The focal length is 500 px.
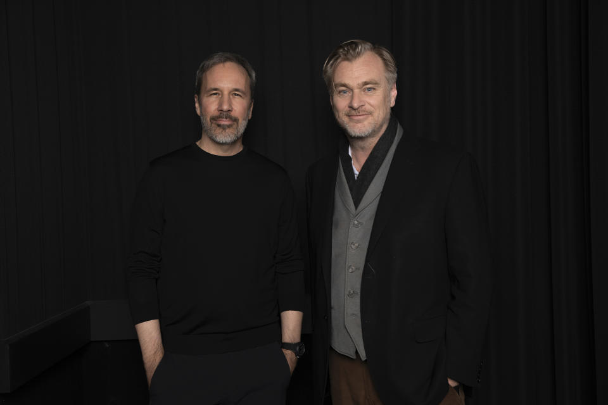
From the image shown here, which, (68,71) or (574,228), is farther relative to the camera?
(68,71)

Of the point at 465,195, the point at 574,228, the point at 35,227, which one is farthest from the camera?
the point at 35,227

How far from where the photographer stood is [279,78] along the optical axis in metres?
2.92

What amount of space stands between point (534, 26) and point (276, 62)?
4.49 feet

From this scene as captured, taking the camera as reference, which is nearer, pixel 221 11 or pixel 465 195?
pixel 465 195

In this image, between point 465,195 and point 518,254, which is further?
point 518,254

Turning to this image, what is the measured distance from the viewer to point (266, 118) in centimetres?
293

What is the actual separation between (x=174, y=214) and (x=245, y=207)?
0.85 ft

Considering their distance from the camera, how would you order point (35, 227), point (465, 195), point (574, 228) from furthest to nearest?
point (35, 227), point (574, 228), point (465, 195)

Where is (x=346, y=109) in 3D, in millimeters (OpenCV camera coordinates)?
(151, -328, 1766)

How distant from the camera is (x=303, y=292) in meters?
2.01

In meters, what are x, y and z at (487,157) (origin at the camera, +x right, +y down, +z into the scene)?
(0.91, -0.22, 2.47)

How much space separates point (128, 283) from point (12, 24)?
1561mm

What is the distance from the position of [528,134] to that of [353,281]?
1.31 meters

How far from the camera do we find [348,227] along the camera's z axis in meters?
1.71

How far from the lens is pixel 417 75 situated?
2590 millimetres

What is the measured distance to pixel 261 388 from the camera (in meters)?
1.82

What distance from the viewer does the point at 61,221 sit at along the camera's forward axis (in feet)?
9.46

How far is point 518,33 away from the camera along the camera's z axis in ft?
7.88

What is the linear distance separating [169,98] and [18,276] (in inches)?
50.0

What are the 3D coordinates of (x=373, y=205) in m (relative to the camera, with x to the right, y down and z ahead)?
(0.23, 0.01, 1.69)

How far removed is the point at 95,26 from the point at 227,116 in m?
1.65

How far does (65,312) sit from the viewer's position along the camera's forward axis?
2.83 m
